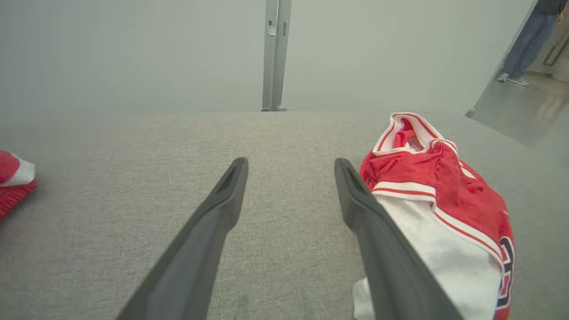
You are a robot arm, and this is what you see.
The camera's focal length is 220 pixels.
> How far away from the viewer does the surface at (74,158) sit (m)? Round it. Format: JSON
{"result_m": 0.26}
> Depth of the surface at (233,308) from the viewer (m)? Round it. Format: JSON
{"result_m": 0.16}
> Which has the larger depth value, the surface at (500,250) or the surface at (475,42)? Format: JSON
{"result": "surface at (475,42)"}
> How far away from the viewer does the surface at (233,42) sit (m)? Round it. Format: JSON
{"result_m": 0.61}
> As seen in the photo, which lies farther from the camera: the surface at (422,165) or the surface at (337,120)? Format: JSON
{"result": "surface at (337,120)"}
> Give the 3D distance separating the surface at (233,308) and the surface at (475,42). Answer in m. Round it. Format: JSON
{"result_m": 1.16}
